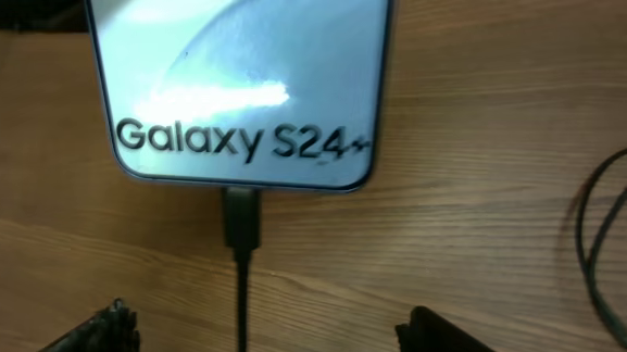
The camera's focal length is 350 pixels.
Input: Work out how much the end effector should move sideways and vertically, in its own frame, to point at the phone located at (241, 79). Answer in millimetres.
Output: Move 9 mm to the left and 60 mm up.
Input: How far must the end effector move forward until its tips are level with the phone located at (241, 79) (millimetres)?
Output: Estimated 20 mm.
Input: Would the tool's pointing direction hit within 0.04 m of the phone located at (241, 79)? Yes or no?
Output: No.
